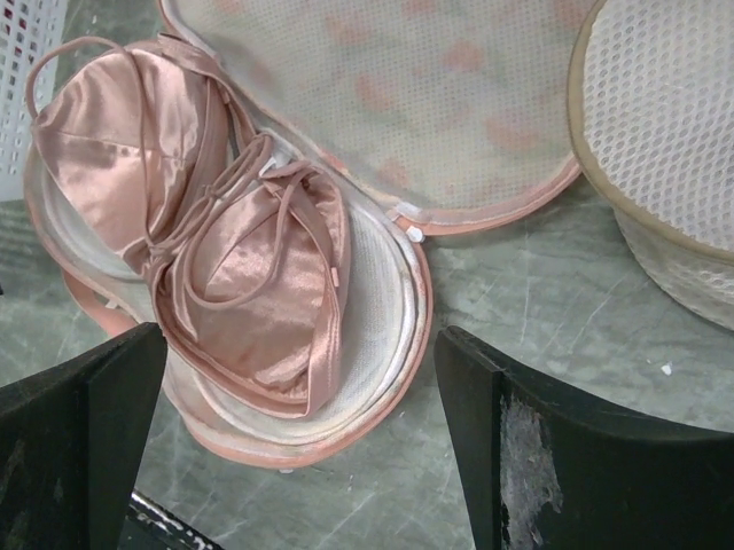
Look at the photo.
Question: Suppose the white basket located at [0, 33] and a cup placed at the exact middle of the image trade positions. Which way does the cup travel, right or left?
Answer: Left.

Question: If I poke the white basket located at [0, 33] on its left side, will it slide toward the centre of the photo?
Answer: Yes.

